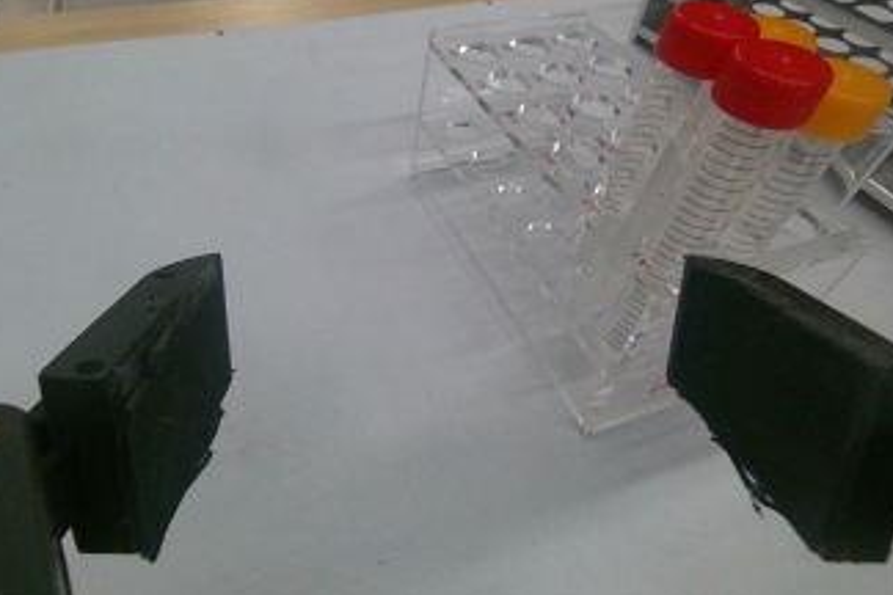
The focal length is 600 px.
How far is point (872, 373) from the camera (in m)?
0.064
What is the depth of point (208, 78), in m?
0.348
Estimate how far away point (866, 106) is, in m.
0.131
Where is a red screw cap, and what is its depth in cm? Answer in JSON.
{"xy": [706, 26], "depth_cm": 13.6}
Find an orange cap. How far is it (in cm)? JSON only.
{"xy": [858, 97], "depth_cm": 13.1}
